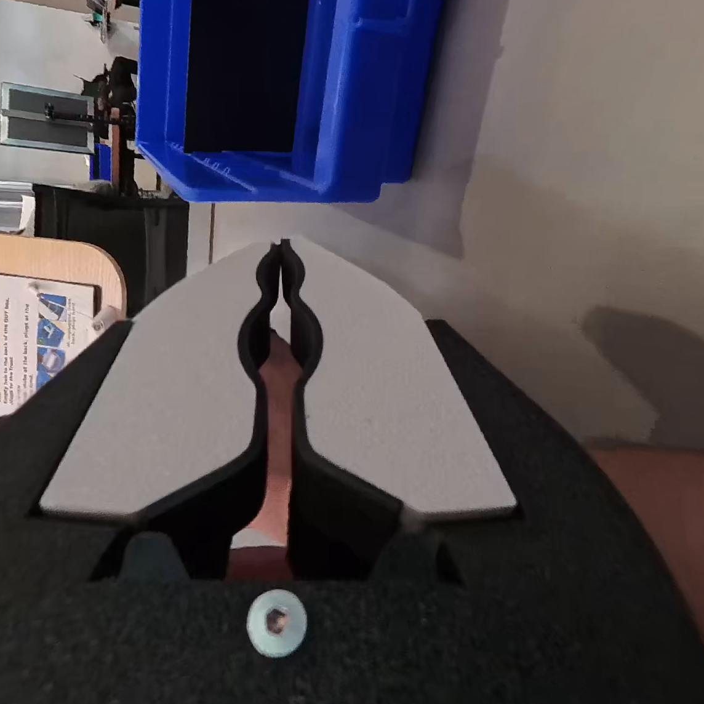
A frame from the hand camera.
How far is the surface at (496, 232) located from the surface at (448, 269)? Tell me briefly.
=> Around 0.028 m, point to point.
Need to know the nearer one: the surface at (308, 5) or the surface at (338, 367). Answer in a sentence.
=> It looks like the surface at (338, 367) is nearer.
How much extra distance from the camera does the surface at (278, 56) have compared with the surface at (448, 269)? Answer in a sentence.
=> I'd say 0.079 m.
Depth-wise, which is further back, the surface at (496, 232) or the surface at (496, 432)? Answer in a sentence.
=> The surface at (496, 232), it's more distant.
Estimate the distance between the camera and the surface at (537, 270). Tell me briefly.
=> Somewhere near 0.169 m.
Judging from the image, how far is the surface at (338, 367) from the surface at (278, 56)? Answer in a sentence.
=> My estimate is 0.279 m.
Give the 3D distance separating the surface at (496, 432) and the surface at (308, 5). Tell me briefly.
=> Roughly 0.309 m.
